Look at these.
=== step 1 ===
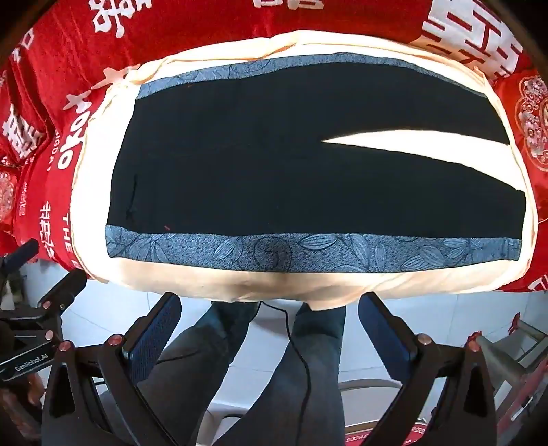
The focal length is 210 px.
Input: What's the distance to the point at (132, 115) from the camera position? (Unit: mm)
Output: Approx. 328 millimeters.
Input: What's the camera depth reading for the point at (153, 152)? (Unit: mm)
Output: Approx. 300 millimeters.
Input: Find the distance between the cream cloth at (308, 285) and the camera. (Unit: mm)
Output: Approx. 263 millimeters.
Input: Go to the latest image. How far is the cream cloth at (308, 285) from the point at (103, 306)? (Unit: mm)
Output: Approx. 1534 millimeters.
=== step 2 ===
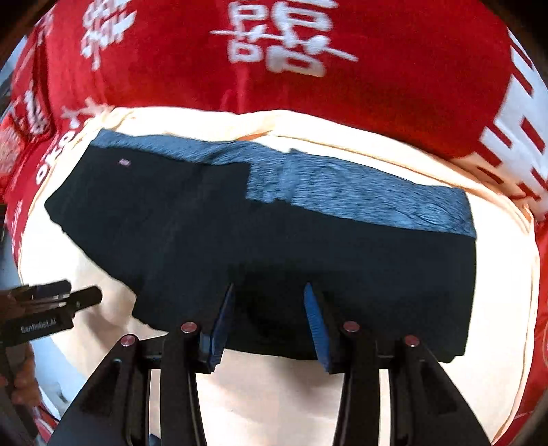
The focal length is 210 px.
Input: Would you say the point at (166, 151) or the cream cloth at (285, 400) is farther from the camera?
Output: The point at (166, 151).
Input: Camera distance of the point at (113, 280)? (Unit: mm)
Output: Approx. 206 millimeters.
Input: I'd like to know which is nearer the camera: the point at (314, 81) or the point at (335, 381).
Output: The point at (335, 381).
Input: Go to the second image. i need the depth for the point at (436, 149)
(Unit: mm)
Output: Approx. 194 millimeters.
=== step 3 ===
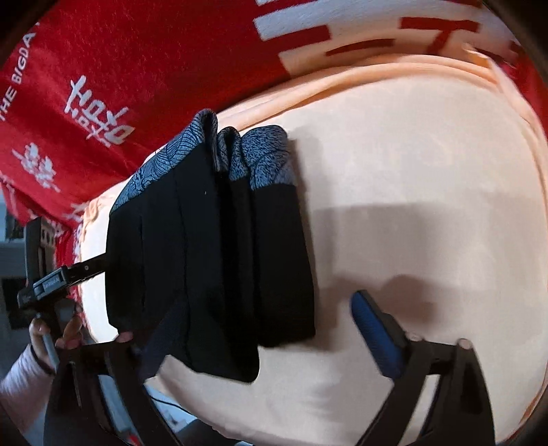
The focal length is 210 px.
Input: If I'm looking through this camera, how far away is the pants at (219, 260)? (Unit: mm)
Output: Approx. 120 millimeters.
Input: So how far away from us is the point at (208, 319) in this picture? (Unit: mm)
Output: Approx. 116 millimeters.
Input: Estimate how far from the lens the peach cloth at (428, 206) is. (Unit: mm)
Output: Approx. 123 millimeters.
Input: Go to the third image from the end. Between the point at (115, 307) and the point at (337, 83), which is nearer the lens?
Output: The point at (337, 83).
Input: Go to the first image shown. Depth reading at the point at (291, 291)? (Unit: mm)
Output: Approx. 268 millimeters.
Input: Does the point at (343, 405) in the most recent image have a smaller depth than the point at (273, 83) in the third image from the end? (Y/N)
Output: Y.
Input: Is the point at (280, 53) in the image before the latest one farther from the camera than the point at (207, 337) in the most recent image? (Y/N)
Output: Y.
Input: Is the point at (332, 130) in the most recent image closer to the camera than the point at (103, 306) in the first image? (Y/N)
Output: Y.
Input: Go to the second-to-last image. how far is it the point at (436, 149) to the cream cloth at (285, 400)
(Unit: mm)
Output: Approx. 325 millimeters.
